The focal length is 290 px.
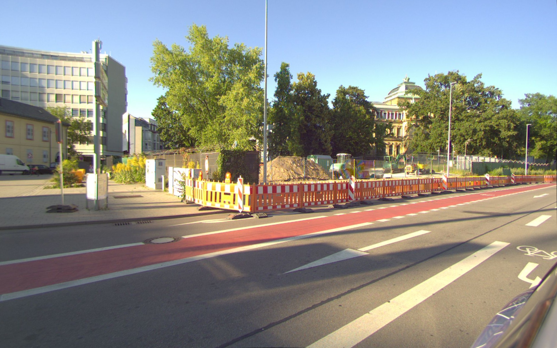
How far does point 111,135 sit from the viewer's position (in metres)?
74.5

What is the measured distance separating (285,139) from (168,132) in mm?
19368

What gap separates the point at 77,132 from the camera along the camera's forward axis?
7000cm

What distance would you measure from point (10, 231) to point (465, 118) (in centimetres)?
7420

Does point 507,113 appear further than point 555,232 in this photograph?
Yes

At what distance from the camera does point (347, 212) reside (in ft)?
34.0

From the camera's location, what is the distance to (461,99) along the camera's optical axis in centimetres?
6007

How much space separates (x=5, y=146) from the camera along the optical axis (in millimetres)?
44829

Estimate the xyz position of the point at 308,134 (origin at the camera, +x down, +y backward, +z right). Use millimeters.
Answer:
(-6460, -52708, 6096)

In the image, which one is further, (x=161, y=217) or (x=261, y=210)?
(x=261, y=210)

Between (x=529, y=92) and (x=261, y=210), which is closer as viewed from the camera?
(x=261, y=210)

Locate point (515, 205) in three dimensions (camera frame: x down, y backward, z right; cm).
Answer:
(143, -1218, 1017)

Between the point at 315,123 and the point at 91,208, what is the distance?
147ft

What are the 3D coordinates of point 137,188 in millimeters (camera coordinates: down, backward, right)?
(1049, -17746, -8469)

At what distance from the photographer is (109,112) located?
73.4 metres

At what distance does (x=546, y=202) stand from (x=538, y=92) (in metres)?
89.2

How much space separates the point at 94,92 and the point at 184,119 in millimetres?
34407

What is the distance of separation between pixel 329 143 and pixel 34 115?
5097cm

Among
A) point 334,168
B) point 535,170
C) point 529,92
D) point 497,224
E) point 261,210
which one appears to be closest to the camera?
point 497,224

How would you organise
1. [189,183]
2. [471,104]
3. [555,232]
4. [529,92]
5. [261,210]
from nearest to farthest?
[555,232] → [261,210] → [189,183] → [471,104] → [529,92]

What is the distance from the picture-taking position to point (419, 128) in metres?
74.0

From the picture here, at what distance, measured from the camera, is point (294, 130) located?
46259mm

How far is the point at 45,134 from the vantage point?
52392mm
